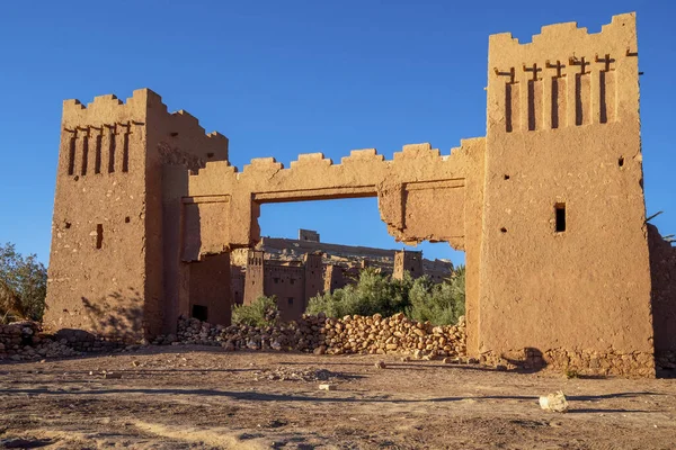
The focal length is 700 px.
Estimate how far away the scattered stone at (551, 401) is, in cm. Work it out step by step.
Edge pixels: (538, 402), (568, 402)
Real span ≈ 30.8 cm
Apparent span = 568 - 538 = 30 px
Depth = focal length × real span / apparent span = 700 × 30.8 / 30 = 718.7 cm
